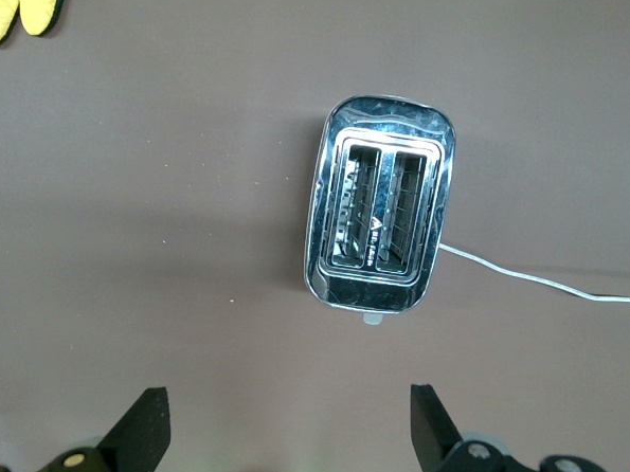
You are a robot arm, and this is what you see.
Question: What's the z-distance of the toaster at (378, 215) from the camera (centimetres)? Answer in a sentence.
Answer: The camera sees the toaster at (378, 215) at a depth of 45.9 cm.

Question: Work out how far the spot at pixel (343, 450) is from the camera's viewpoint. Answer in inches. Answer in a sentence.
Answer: The spot at pixel (343, 450) lies at roughly 27.8 in from the camera.

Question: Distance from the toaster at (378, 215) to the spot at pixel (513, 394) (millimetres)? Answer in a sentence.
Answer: The distance of the spot at pixel (513, 394) from the toaster at (378, 215) is about 460 mm.

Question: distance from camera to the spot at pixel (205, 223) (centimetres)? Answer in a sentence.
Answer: The camera is separated from the spot at pixel (205, 223) by 64.1 cm.

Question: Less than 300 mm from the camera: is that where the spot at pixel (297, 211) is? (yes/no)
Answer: No

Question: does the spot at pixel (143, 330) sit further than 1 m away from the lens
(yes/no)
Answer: No

